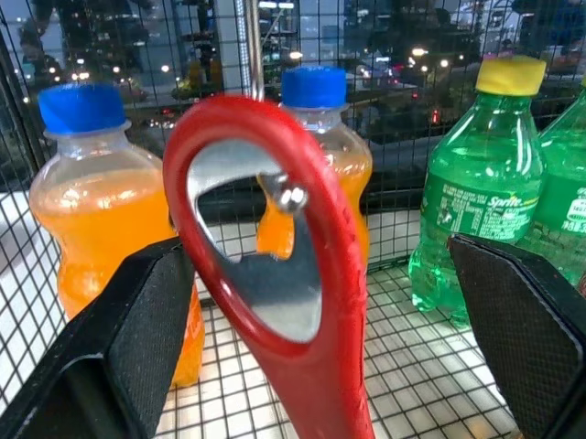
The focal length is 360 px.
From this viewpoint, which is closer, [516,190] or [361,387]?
[361,387]

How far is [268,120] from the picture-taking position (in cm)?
6.2

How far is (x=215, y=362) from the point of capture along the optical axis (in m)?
0.234

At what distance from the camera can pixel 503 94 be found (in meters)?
0.190

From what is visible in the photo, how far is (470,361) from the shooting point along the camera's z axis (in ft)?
0.743

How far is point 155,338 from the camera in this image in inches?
2.83

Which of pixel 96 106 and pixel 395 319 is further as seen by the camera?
pixel 395 319

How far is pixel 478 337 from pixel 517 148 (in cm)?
14.9

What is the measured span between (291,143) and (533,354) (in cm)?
5.9

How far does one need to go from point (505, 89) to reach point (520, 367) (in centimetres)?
16.7

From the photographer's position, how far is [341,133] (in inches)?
7.41

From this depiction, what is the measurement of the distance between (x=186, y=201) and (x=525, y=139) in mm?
193

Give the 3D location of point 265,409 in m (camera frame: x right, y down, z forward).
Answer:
(-0.016, 0.107, 0.203)

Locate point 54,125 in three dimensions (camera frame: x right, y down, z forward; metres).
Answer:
(-0.099, -0.039, 0.146)

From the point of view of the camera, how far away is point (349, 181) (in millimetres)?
184

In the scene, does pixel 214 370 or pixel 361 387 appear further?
pixel 214 370

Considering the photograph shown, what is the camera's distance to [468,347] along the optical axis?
9.28 inches

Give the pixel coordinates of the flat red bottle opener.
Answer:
[302,274]
